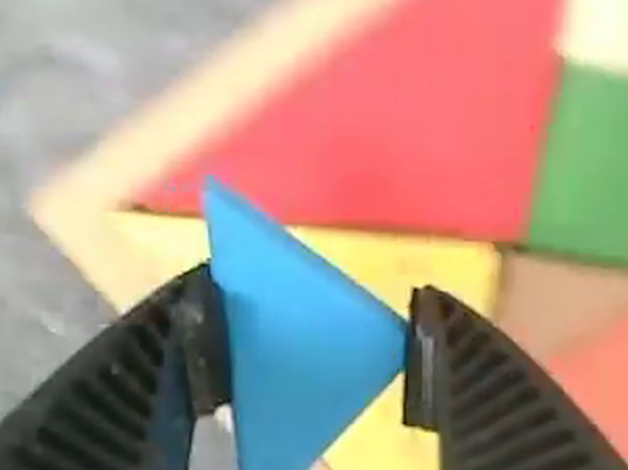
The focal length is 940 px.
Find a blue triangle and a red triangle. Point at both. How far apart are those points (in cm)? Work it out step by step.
Blue triangle: pixel (315, 344), depth ≈ 12.5 cm
Red triangle: pixel (410, 132), depth ≈ 16.6 cm
Difference in the image plane ≈ 3.3 cm
Depth difference = 16.6 − 12.5 = 4.1 cm
Straight-line distance = √(difference in the image plane² + depth difference²) = √(3.3² + 4.1²) = 5.3 cm
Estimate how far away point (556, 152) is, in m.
0.172
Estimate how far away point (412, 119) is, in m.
0.165
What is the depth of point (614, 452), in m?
0.094
